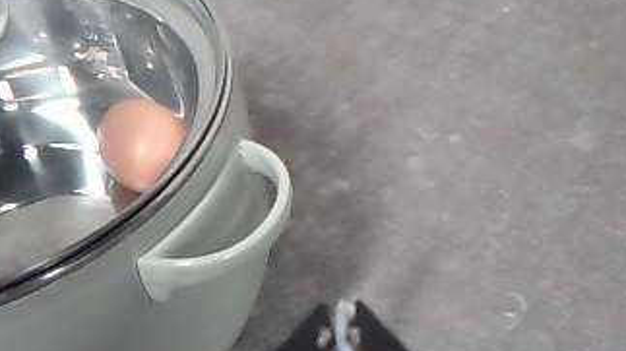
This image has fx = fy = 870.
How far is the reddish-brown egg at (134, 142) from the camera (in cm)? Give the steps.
Real span ≈ 4.4 cm
Edge pixels: (111, 178), (159, 105)
Apparent span = √((159 - 111)² + (178 - 105)²) = 87 px
Depth = focal length · real span / apparent span = 870 · 4.4 / 87 = 44.0 cm
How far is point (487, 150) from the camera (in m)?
0.514
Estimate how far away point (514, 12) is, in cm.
60.8
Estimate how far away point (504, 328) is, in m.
0.426
